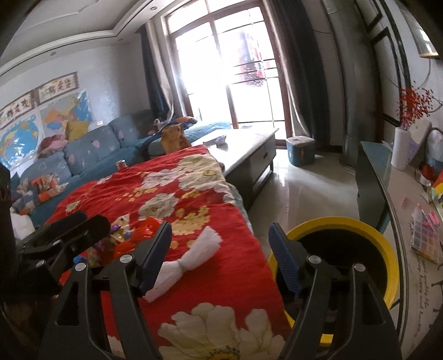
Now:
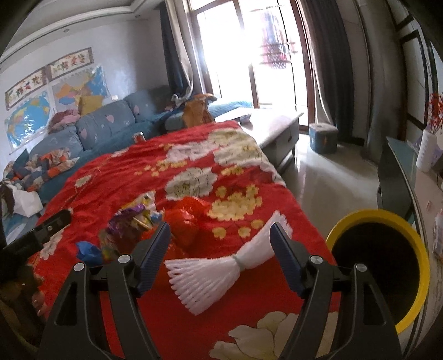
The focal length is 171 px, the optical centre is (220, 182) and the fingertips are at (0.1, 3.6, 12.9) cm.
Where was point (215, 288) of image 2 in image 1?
[161, 282]
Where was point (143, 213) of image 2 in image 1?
[119, 231]
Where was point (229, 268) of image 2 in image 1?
[172, 269]
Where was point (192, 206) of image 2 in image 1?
[152, 224]
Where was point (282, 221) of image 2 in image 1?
[211, 234]
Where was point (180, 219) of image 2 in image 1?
[141, 234]
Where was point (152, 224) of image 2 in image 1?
[125, 240]
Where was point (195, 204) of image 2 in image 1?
[154, 223]
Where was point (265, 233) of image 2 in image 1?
[197, 243]
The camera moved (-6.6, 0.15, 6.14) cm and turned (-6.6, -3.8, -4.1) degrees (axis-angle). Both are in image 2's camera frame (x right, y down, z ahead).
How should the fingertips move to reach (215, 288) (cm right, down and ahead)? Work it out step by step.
In image 1: (161, 282)
Lens distortion: too large to triangulate
Estimated depth: about 13.7 cm
Right of the camera: about -0.4 cm
Down from the camera: about 9.9 cm
Offset = (right, down, depth) - fingertips = (-0.4, 9.9, 13.7) - (0.1, 3.6, 12.9) = (-0.5, 6.3, 0.8) cm
If I closed now, would that point be between the fingertips? no
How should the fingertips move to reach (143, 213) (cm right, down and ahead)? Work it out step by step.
In image 1: (119, 231)
Lens distortion: too large to triangulate
Estimated depth: about 24.3 cm
Right of the camera: about -11.9 cm
Down from the camera: about 4.8 cm
Offset = (right, down, depth) - fingertips = (-11.9, 4.8, 24.3) - (0.1, 3.6, 12.9) = (-12.0, 1.2, 11.4) cm
If I closed now, would that point be between the fingertips? no
